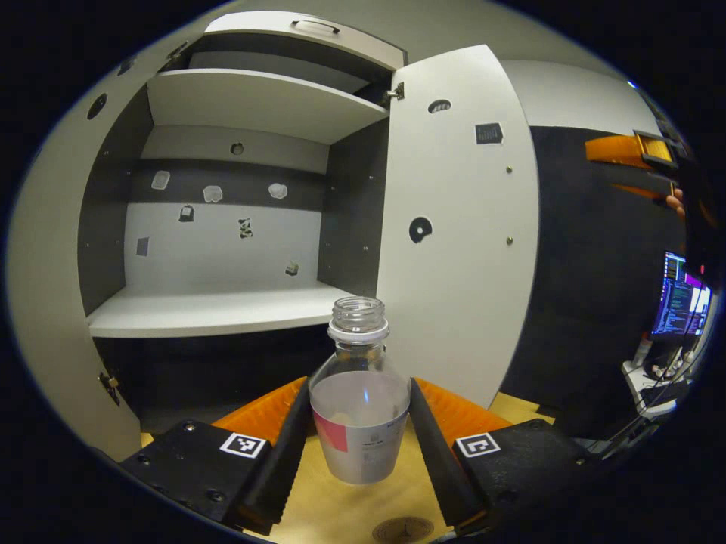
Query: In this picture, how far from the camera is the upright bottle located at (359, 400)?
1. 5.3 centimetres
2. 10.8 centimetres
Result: 2.
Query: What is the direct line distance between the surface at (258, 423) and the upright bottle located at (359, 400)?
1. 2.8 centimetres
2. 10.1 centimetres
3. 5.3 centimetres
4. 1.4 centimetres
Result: 3.
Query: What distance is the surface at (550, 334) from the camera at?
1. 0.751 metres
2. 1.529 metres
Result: 1.
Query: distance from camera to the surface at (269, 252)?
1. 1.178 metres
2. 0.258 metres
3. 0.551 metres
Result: 3.
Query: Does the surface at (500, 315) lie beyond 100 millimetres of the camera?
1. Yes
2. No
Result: 1.
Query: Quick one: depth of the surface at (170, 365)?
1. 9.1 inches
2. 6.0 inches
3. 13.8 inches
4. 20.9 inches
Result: 3.
